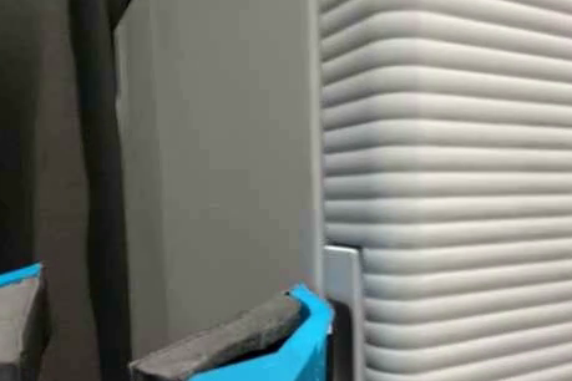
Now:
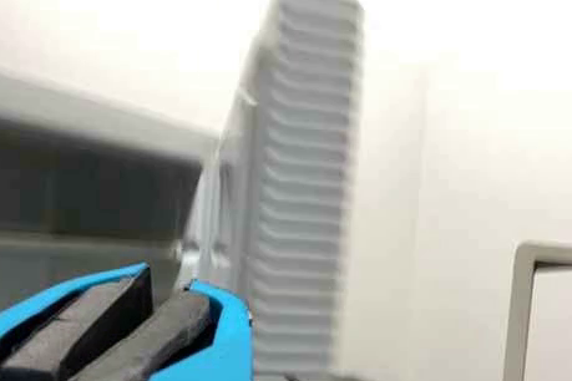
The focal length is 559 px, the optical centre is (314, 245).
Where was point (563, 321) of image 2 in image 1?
out of view
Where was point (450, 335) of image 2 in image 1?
out of view
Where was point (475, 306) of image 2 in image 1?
out of view
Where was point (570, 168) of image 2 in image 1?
out of view
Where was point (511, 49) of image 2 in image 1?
out of view
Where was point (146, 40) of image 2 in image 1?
out of view
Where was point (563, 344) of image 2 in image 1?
out of view
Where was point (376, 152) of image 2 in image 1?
out of view
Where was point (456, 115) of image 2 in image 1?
out of view
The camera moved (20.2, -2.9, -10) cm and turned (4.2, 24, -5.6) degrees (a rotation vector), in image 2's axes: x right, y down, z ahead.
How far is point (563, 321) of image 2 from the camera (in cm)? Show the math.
In image 1: out of view, so can't triangulate
Estimated depth ≈ 90.2 cm
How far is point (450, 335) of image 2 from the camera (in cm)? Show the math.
In image 1: out of view, so can't triangulate
Estimated depth ≈ 104.4 cm
